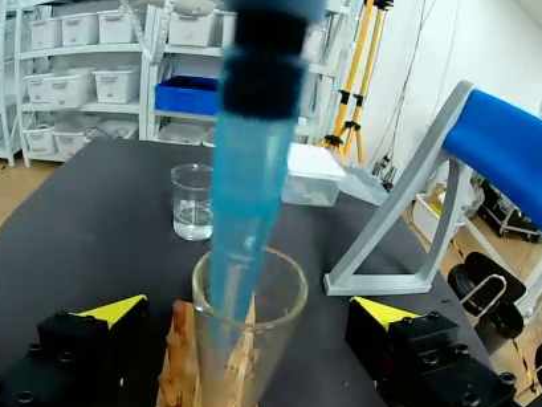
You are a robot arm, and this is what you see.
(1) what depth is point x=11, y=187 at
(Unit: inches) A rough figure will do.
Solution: 55 in
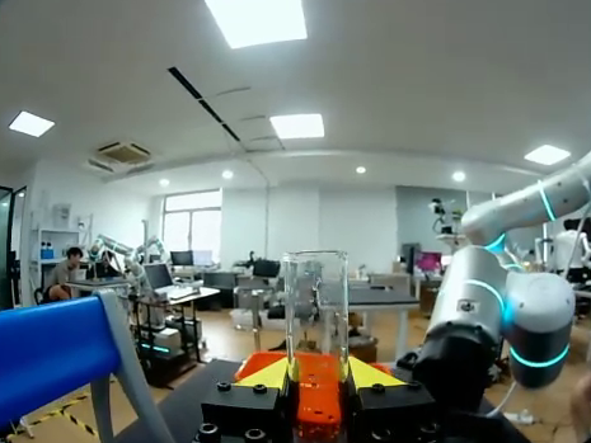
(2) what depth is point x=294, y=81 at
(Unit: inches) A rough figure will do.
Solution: 91 in
